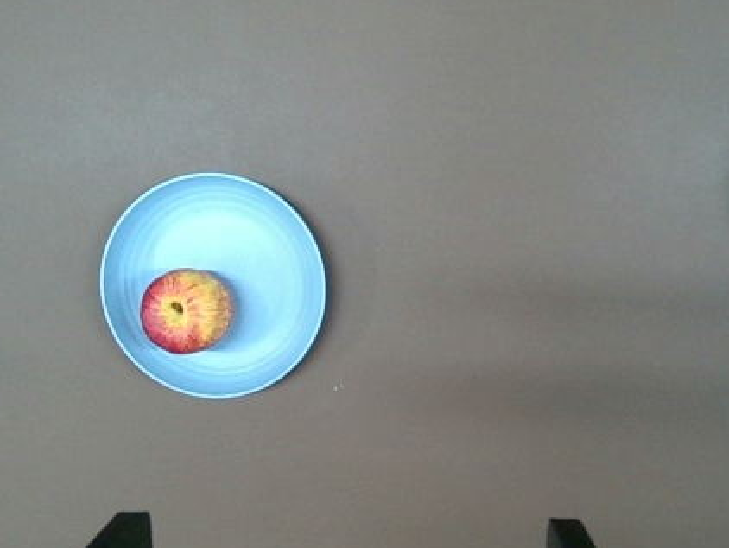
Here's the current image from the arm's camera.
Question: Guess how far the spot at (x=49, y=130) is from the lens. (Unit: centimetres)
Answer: 61.0 centimetres

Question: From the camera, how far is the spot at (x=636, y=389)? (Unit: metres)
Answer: 0.609 metres

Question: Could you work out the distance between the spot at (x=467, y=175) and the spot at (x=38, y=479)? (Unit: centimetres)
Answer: 49.6 centimetres

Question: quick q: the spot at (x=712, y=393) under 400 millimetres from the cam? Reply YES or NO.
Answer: NO

